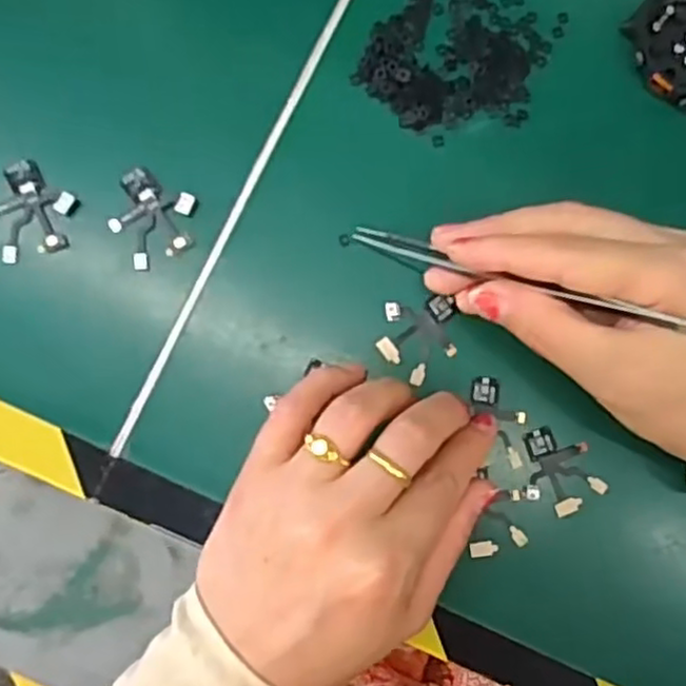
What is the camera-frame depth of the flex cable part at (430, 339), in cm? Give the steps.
Edges: (415, 308), (415, 387)
True span across the line of sight ≈ 3.1 cm
Apparent span = 387 − 308 = 79 px
Focal length ≈ 730 px
Distance = focal length × true span / apparent span = 730 × 3.1 / 79 = 28.6 cm
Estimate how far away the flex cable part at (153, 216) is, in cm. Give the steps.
Edges: (144, 167), (144, 271)
True span across the line of sight ≈ 4.0 cm
Apparent span = 271 − 167 = 104 px
Distance = focal length × true span / apparent span = 730 × 4.0 / 104 = 28.1 cm
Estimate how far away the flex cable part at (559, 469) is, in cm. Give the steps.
Edges: (523, 434), (607, 492)
True span across the line of sight ≈ 4.1 cm
Apparent span = √((607 − 523)² + (492 − 434)²) = 102 px
Distance = focal length × true span / apparent span = 730 × 4.1 / 102 = 29.3 cm
